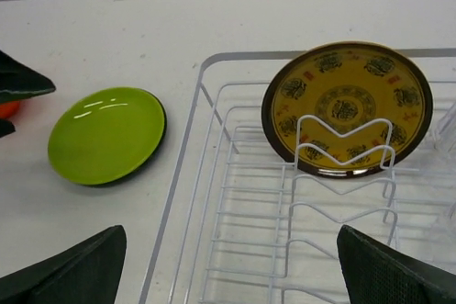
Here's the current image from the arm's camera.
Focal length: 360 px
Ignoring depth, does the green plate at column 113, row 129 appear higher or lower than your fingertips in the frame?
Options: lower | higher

higher

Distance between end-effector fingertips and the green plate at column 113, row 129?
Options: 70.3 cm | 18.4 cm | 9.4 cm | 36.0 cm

36.0 cm

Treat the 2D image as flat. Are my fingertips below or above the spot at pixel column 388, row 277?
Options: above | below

above

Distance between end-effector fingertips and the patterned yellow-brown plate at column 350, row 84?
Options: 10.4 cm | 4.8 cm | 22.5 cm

22.5 cm

